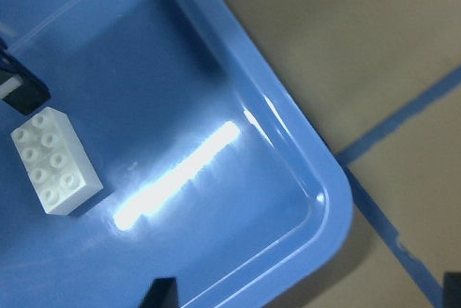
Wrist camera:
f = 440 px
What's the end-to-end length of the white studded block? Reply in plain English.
Judging from the image, the white studded block is about 0.071 m long.
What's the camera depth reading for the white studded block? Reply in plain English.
The white studded block lies at roughly 0.297 m from the camera.
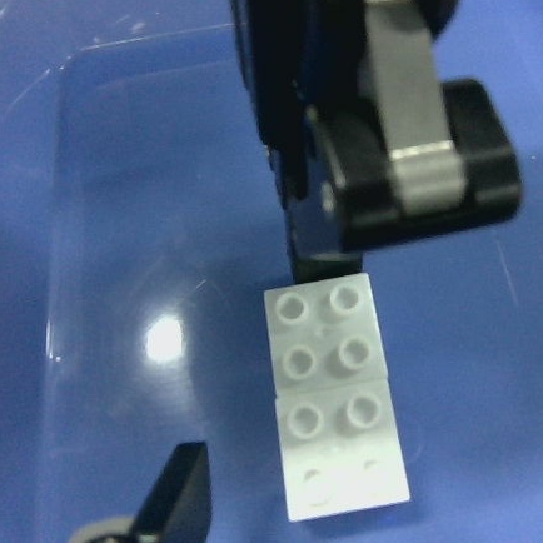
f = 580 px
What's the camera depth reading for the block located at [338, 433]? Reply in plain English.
The block located at [338, 433] lies at roughly 0.156 m from the camera.
